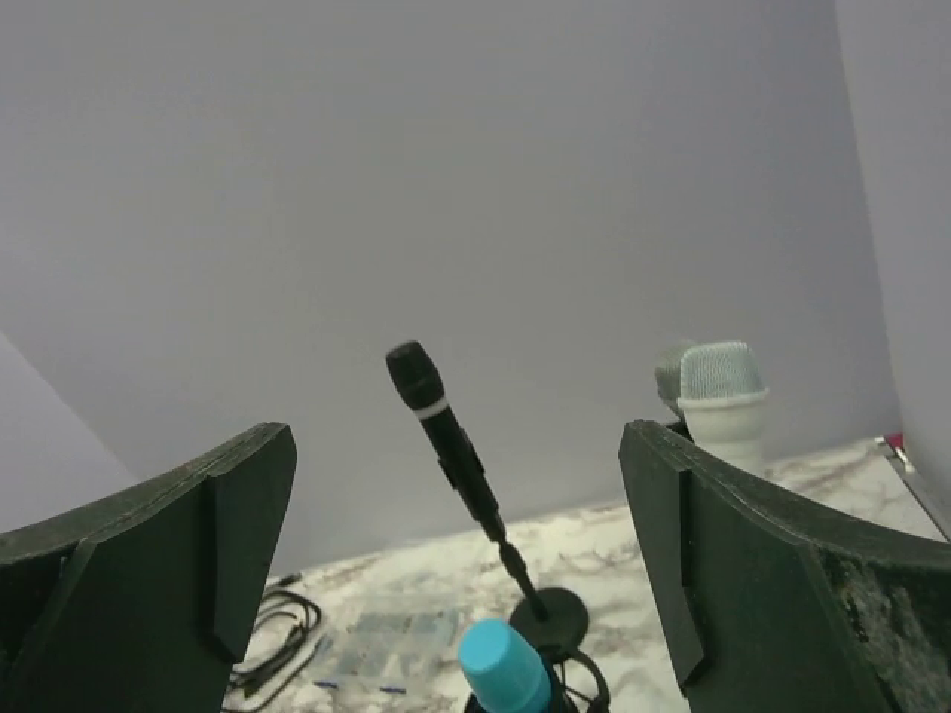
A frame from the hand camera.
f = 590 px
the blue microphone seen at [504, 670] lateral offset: Right: 0.8 inches
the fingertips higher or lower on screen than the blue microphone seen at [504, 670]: Higher
